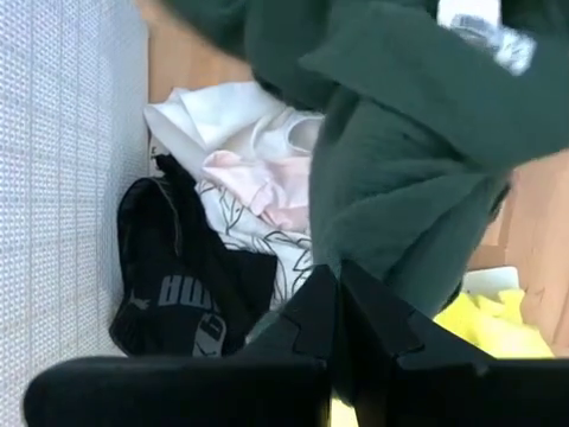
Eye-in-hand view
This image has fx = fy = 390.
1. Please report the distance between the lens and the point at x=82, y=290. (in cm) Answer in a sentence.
The range from the camera to the point at x=82, y=290 is 28.3 cm.
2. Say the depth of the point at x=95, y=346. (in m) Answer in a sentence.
The point at x=95, y=346 is at a depth of 0.300 m.
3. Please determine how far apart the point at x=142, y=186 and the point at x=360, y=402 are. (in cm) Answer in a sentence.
From the point at x=142, y=186 to the point at x=360, y=402 it is 29.3 cm.
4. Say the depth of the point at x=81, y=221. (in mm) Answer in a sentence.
The estimated depth of the point at x=81, y=221 from the camera is 280 mm.
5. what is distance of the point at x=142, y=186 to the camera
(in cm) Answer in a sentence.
From where the picture was taken, the point at x=142, y=186 is about 33.0 cm away.
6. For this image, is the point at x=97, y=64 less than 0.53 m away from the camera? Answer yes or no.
yes
